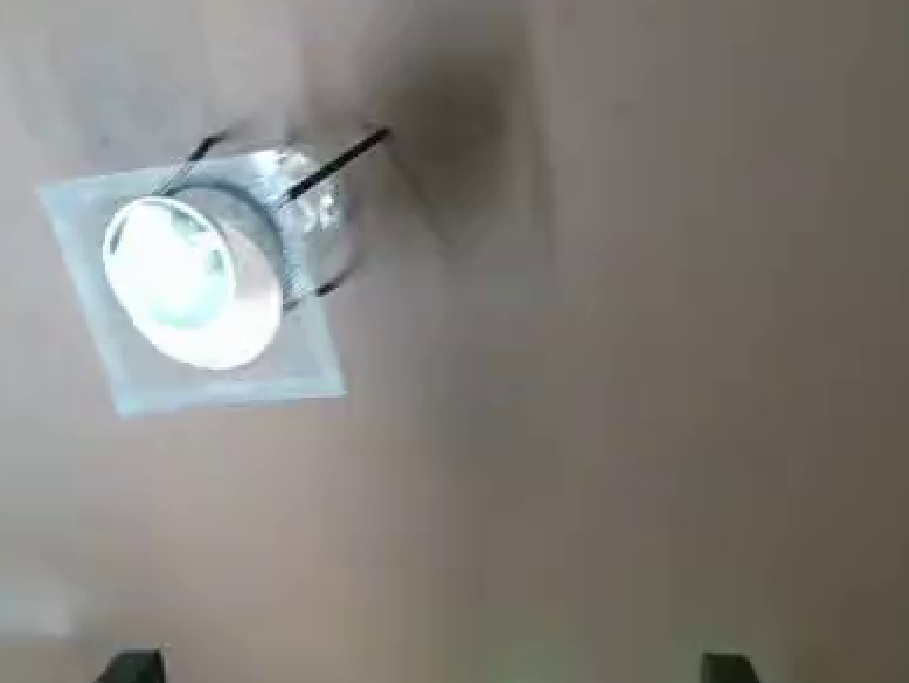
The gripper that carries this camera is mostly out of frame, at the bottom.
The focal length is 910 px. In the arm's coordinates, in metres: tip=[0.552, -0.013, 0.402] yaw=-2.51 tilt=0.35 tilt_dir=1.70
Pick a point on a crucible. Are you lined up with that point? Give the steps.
Crucible: at (197, 274)
Going straight down, the gripper lands at: (600, 159)
Offset right in the picture ≈ -0.184 m
Offset up in the picture ≈ -0.033 m
Picture right, in the arm's axes = (cos(yaw), sin(yaw)) = (cos(-2.51), sin(-2.51)) = (-0.807, -0.590)
Picture up, in the arm's axes = (-sin(yaw), cos(yaw)) = (0.590, -0.807)
Move = offset right × picture right + offset up × picture up = -0.184 × (-0.807, -0.590) + (-0.033) × (0.590, -0.807) = (0.129, 0.135) m
New position = tip + move = (0.552, -0.013) + (0.129, 0.135) = (0.681, 0.122) m
Distance to move = √(0.129² + 0.135²) = 0.187 m
Lined up (within 0.02 m)? 0.187 ≥ 0.02, so no
